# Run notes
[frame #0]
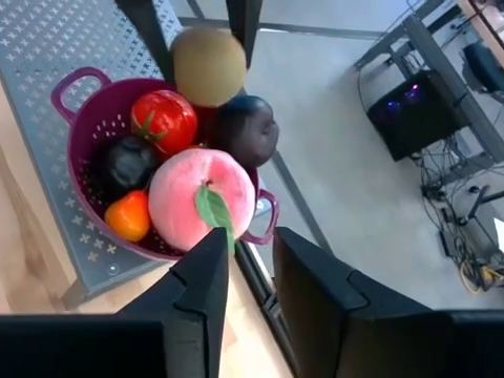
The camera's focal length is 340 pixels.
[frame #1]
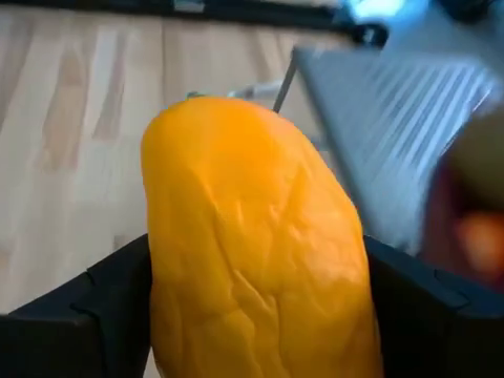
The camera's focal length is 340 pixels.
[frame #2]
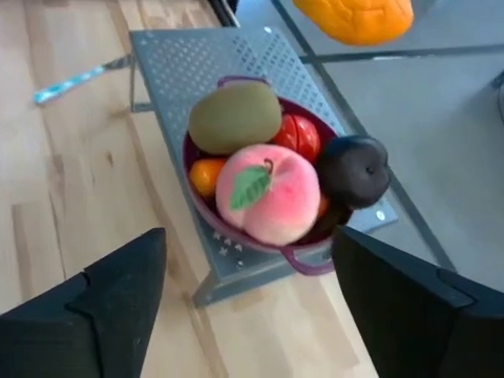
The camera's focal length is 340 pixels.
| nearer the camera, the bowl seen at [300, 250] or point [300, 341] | The bowl seen at [300, 250] |
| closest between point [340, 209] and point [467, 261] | Point [340, 209] |
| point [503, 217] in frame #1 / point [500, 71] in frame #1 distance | 3090 mm |
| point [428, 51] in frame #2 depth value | 2633 mm |
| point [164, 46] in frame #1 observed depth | 521 mm |
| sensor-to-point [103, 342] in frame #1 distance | 60 mm |
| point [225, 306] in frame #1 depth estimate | 69 mm |
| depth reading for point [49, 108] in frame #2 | 471 mm |
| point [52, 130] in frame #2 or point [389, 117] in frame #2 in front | Point [52, 130] in frame #2 |
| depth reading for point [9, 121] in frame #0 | 388 mm |
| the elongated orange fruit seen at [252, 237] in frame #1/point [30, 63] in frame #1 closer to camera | The elongated orange fruit seen at [252, 237] in frame #1 |
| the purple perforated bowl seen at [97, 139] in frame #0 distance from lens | 250 mm |
